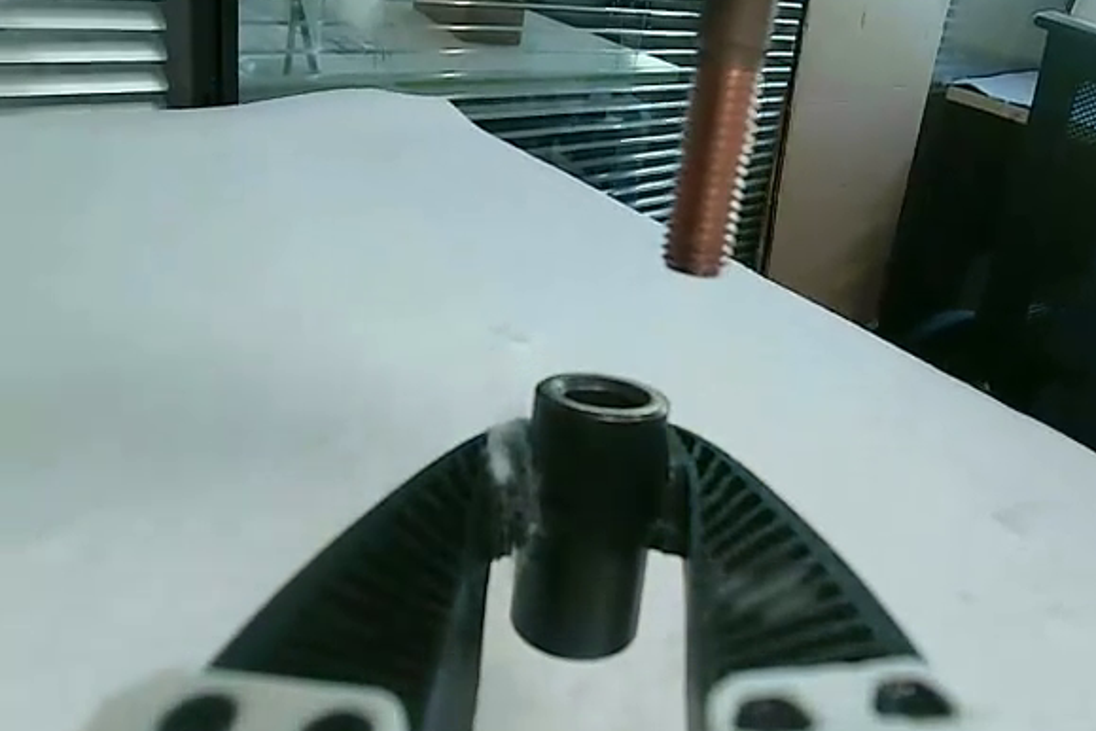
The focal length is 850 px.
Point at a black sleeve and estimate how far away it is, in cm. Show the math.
Pixel: (597, 504)
Opposite edges: (559, 656), (614, 378)
Apparent size = sqrt((614 - 559)^2 + (656 - 378)^2) = 283 px
True size: about 4.2 cm
Depth = focal length * true size / apparent size = 850 * 4.2 / 283 = 12.6 cm
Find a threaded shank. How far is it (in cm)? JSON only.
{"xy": [718, 135], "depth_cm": 11.3}
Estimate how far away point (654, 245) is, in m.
0.54
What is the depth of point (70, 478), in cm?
27.5
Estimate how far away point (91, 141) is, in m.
0.50
